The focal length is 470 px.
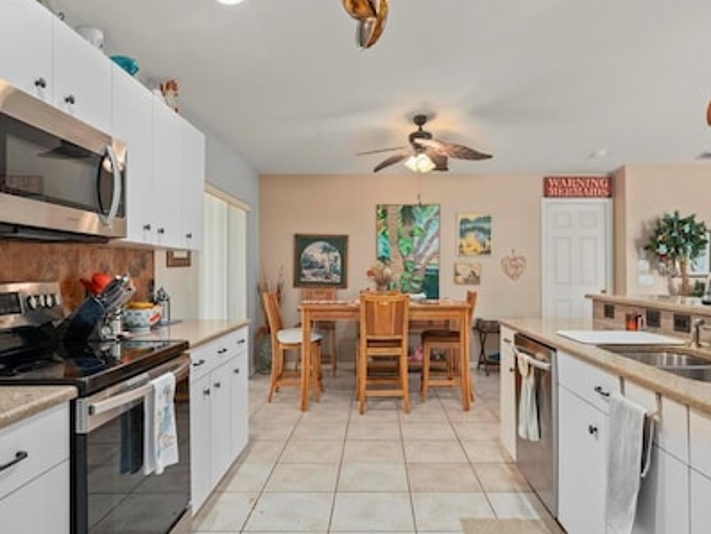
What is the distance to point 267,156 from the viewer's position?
16.7ft

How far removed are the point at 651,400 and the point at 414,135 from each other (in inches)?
113

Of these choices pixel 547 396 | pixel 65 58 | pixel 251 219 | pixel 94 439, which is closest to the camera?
pixel 94 439

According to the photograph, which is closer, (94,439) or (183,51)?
(94,439)

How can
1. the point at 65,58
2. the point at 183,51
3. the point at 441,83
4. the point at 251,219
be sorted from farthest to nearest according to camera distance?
the point at 251,219, the point at 441,83, the point at 183,51, the point at 65,58

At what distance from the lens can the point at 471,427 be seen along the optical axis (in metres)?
3.64

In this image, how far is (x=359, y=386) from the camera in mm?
4133

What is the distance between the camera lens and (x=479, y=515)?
2.38 meters

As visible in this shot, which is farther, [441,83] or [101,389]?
[441,83]

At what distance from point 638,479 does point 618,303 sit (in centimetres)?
173

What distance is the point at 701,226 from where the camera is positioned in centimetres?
519

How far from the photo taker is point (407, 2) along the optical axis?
7.72 feet

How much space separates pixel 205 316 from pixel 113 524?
2.99m

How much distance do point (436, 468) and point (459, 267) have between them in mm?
3164

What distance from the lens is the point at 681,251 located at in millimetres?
5144

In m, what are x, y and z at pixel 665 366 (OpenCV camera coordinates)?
(1.28, 0.40, 1.93)

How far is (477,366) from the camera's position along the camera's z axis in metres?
5.67

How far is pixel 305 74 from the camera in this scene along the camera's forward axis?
3158 millimetres

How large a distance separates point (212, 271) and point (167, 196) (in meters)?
1.98

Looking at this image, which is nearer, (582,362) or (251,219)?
(582,362)

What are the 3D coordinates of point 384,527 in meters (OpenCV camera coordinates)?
(0.14, 1.20, 2.26)

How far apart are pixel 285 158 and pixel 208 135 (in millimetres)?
1177

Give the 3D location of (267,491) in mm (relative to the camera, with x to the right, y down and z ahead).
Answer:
(-465, 1193, 2614)
